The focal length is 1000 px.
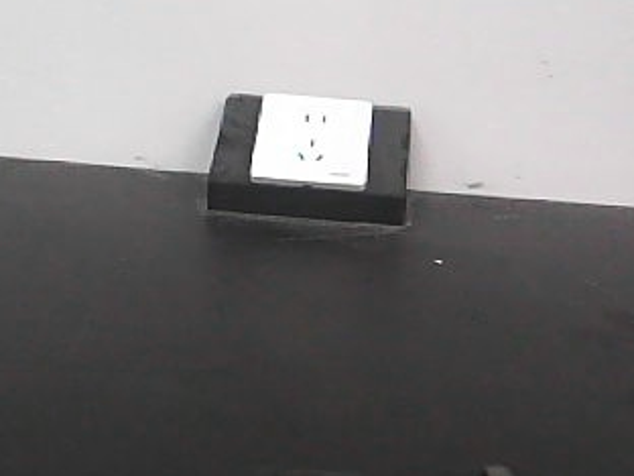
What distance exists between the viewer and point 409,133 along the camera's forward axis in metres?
0.772

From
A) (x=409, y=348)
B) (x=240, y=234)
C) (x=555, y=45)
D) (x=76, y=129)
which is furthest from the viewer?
(x=76, y=129)

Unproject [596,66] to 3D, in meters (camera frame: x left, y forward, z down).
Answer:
(-0.216, 0.772, -0.133)

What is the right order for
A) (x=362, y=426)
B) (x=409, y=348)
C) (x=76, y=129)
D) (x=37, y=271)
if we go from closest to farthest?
(x=362, y=426) < (x=409, y=348) < (x=37, y=271) < (x=76, y=129)

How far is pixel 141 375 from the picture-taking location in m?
0.513

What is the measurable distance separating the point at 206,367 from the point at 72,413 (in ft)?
0.250

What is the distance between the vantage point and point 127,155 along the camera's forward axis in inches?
32.78

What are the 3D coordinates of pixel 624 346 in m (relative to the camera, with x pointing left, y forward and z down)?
(-0.178, 0.570, 0.063)

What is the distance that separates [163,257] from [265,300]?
3.59 inches

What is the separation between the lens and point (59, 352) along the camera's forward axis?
0.532 metres

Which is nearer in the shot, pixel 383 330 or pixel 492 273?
pixel 383 330

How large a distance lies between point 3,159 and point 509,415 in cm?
50.9

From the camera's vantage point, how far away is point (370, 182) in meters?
0.734

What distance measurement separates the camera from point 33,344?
0.540 meters

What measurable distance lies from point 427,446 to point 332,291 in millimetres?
178

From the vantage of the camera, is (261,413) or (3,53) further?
(3,53)

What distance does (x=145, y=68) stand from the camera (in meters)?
0.805

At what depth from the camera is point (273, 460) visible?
1.468 feet

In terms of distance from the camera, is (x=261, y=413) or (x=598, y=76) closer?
(x=261, y=413)

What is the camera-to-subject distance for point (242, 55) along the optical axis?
0.795 meters

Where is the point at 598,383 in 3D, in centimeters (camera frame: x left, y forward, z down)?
(-15.1, 52.8, 7.8)

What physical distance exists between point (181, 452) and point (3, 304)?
0.185 metres

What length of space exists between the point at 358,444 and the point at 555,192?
1.355ft
